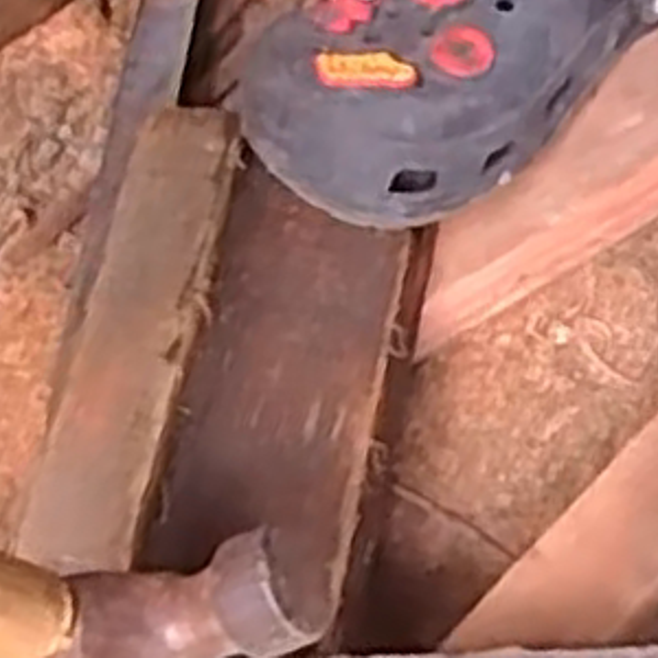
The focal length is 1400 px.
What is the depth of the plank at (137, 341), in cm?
46.1
